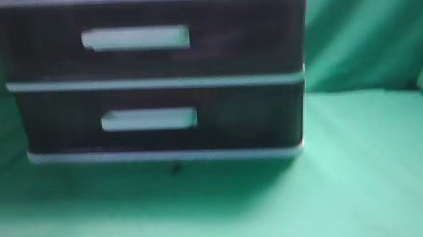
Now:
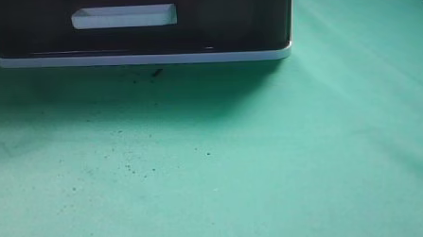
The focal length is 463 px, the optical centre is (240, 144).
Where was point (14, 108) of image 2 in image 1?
[42, 202]
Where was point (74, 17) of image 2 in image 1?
[103, 119]
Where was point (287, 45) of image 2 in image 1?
[299, 144]
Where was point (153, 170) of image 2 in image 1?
out of view
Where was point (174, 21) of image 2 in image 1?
[195, 123]
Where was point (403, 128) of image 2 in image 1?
[413, 228]
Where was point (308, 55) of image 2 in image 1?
[319, 153]
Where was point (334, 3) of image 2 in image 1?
[343, 103]
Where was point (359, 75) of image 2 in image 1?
[368, 173]
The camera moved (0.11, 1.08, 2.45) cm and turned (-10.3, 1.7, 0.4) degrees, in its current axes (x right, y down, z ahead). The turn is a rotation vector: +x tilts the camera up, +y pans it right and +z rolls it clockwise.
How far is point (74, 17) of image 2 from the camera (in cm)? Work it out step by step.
Same point in image 1: (103, 119)
Lens distortion: small
Corrected for the turn = (103, 119) rotated by (10.3, -1.7, -0.4) degrees = (84, 34)
Disparity in y = 34 - 17 = 17 px
Pixels from centre = 34 - 144 = -110 px
Depth = (focal length * move down - pixels from centre * move ahead) / disparity = (463 * 1.08 - (-110) * 2.45) / 17 = (500.04 - (-269.5)) / 17 = 769.54 / 17 = 45.3 cm
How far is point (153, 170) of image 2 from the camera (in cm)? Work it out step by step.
Same point in image 1: out of view, so can't triangulate
Estimated depth ~ 36.2 cm
